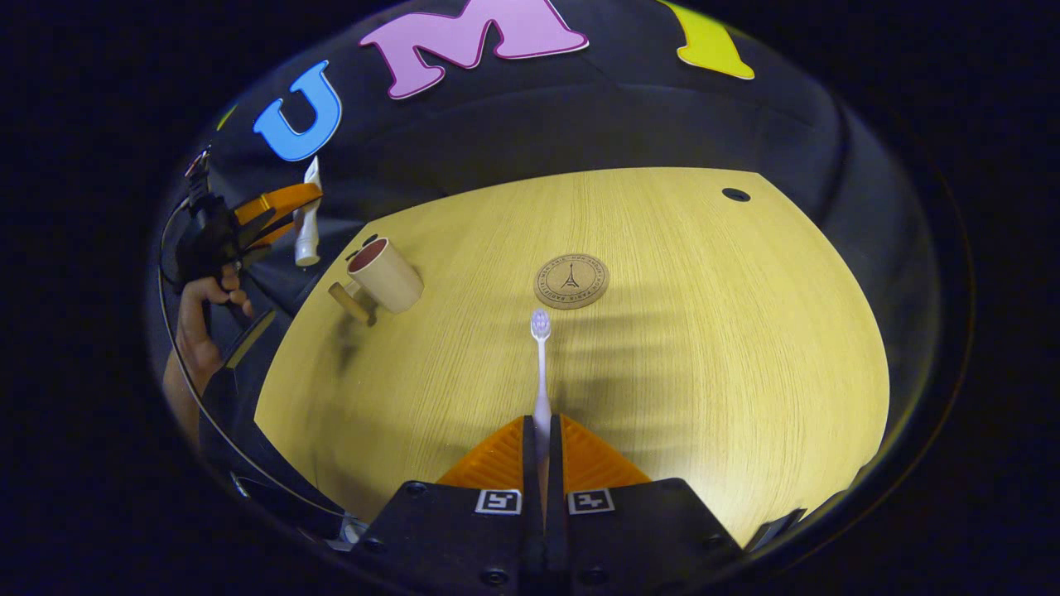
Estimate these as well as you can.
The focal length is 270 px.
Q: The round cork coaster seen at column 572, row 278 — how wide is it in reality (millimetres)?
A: About 91 millimetres, judging by the image.
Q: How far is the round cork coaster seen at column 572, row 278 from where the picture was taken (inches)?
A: About 12.8 inches.
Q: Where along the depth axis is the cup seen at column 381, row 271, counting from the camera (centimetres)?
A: Depth: 31.8 centimetres.
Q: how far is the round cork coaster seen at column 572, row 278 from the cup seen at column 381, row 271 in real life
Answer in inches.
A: 10.0 inches
